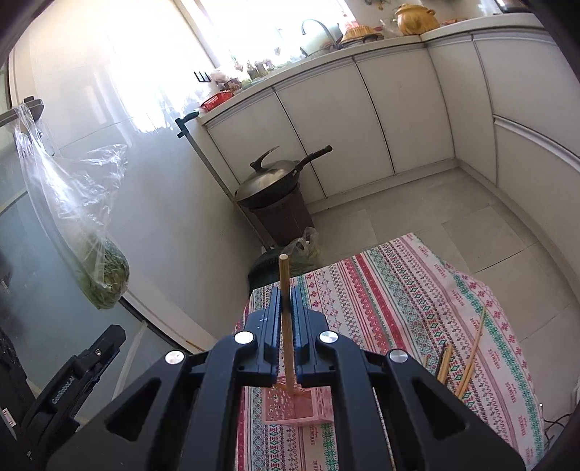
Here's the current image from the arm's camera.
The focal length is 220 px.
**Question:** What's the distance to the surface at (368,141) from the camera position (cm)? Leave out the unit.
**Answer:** 96.7

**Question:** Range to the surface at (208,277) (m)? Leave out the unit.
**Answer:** 0.758

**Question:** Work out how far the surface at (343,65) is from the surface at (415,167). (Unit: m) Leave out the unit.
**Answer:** 0.642

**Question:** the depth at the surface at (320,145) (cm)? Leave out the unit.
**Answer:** 101.2

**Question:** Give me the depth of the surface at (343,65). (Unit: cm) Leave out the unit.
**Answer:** 75.4

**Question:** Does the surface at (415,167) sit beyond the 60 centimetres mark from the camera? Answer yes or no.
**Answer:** yes

